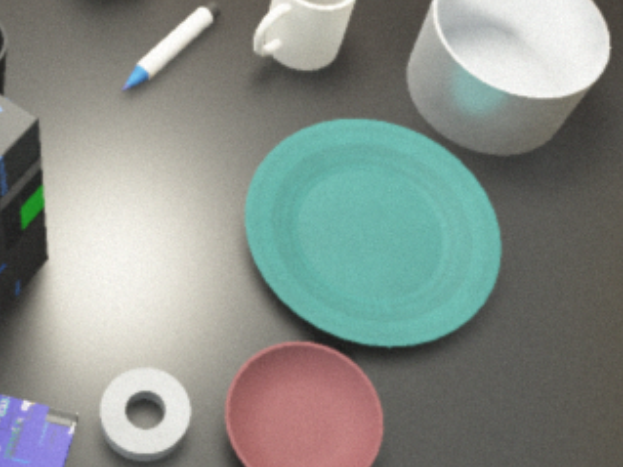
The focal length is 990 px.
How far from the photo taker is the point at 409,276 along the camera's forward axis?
886 millimetres

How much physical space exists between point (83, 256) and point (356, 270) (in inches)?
9.45

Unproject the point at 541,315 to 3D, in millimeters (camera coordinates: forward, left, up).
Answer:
(898, -205, -73)

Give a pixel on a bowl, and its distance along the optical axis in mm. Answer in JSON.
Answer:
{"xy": [303, 419], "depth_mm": 799}

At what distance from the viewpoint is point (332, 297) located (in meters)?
0.855

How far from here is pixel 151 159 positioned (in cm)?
89.9

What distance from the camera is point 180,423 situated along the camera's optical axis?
0.761m

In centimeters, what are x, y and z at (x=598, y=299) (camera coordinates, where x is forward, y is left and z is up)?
(91.9, -26.0, -6.1)

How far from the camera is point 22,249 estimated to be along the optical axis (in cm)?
75.8

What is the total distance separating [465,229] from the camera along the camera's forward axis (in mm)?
915

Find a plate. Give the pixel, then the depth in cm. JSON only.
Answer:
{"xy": [372, 233], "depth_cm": 90.1}

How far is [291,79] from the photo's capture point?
38.48 inches

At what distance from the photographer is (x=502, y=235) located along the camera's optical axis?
36.75 inches
